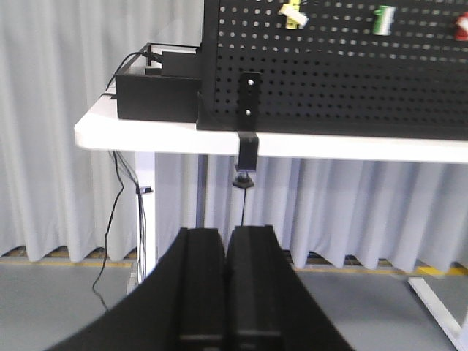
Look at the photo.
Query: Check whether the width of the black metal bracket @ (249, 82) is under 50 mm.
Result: yes
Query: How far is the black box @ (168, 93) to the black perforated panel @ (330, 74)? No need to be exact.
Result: around 249 mm
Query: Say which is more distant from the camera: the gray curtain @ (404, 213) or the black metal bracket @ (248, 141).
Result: the gray curtain
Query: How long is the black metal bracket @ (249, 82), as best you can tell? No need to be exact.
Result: around 89 mm
